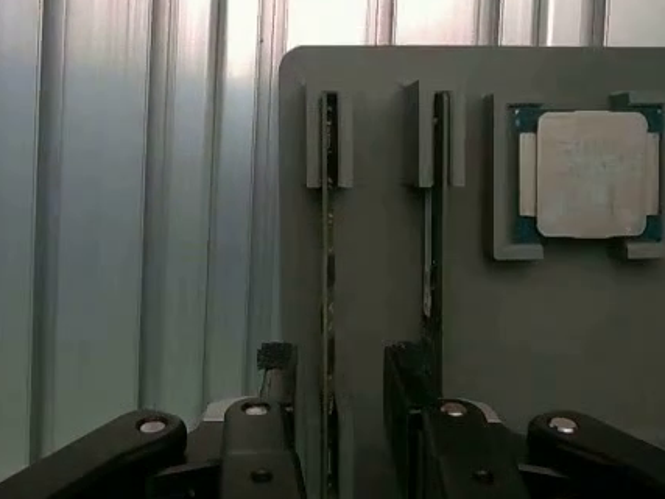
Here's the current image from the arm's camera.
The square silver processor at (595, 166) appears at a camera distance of 0.207 m.
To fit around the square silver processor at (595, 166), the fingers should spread 0.047 m.
